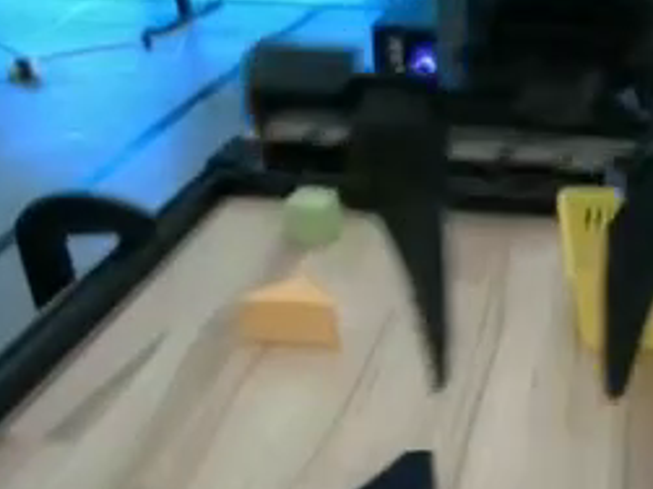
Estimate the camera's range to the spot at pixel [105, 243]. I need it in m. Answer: 0.621
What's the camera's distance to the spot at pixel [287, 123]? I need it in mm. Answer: 268
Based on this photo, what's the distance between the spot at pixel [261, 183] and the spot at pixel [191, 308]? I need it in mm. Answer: 169
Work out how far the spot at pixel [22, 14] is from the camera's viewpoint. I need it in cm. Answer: 475.8
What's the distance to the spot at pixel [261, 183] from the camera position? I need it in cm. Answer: 69.5
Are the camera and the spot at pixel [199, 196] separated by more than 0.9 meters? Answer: no
